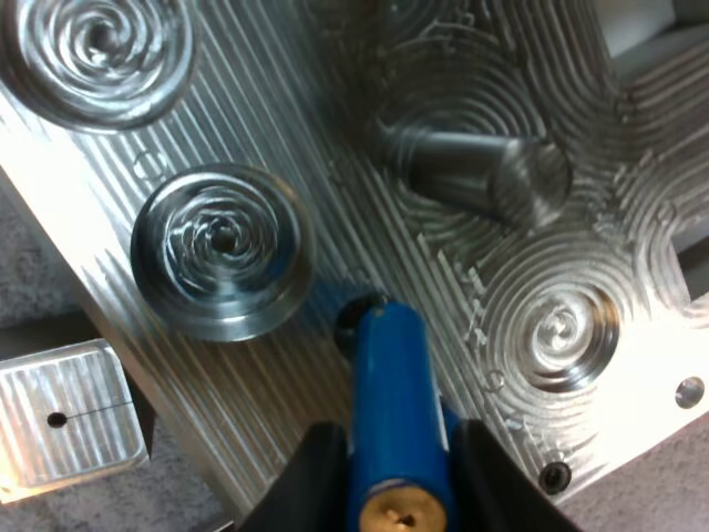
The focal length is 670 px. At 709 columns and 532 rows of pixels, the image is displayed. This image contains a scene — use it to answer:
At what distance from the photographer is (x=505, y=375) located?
177mm

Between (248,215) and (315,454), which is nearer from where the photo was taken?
(315,454)

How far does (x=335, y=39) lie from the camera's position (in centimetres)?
14.6

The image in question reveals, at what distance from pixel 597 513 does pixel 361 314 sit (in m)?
0.17

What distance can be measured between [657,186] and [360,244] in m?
0.08

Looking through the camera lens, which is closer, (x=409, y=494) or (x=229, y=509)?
(x=409, y=494)

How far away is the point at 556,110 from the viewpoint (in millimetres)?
163

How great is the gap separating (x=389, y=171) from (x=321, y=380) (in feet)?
0.17

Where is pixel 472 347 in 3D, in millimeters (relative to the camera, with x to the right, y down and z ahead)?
(28, 18, 173)

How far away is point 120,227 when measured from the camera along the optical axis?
0.14 m

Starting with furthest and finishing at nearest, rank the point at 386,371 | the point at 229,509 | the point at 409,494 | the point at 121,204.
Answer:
the point at 229,509, the point at 121,204, the point at 386,371, the point at 409,494

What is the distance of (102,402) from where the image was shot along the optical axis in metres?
0.18

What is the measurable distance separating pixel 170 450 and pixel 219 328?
0.08 m

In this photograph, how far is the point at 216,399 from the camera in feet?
0.52

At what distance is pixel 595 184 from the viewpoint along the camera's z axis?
0.560 feet

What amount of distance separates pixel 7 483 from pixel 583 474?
0.16 metres

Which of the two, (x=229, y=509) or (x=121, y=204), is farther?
(x=229, y=509)

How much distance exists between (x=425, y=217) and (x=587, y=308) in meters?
0.05

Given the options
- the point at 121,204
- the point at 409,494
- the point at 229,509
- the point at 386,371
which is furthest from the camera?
the point at 229,509

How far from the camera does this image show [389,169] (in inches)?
6.12

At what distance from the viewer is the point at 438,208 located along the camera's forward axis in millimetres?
161

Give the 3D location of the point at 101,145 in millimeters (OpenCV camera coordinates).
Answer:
(-54, -27, 139)

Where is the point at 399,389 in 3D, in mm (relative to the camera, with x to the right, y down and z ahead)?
(6, 19, 116)
